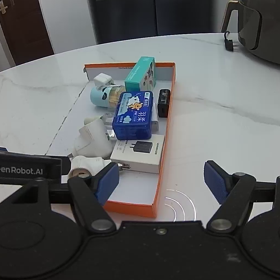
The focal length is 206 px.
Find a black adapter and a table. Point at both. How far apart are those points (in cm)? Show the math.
Black adapter: at (163, 103), depth ≈ 37.3 cm
Table: at (242, 103), depth ≈ 41.6 cm
Difference across the image ≈ 17.0 cm
Depth difference = 41.6 − 37.3 = 4.3 cm
Total distance = √(difference across the image² + depth difference²) = √(17.0² + 4.3²) = 17.5 cm
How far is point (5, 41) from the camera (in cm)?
193.4
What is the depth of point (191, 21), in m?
1.40
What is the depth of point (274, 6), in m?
0.42
